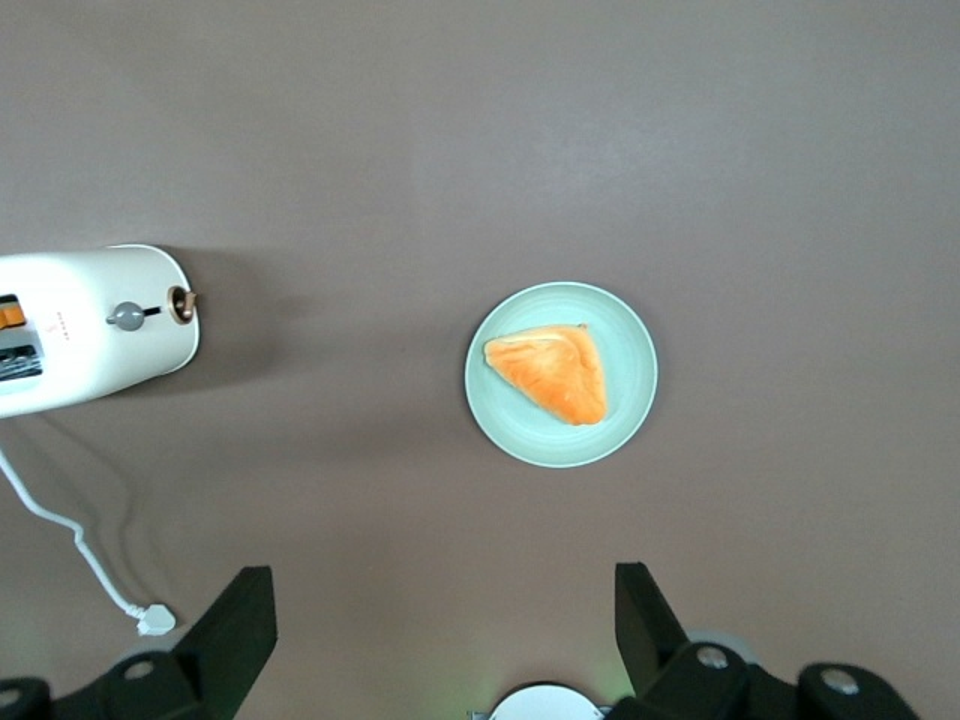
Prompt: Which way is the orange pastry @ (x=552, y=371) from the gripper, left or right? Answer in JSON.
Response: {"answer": "right"}

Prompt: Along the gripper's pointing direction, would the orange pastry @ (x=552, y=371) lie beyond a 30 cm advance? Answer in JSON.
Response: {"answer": true}

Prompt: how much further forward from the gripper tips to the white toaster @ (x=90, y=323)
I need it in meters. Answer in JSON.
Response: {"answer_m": 0.31}

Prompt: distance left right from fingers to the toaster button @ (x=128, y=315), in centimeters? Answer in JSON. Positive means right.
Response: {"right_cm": -29}

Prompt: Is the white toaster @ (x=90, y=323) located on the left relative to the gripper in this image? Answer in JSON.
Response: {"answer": true}

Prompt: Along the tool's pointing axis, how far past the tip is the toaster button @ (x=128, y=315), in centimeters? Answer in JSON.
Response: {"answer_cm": 33}

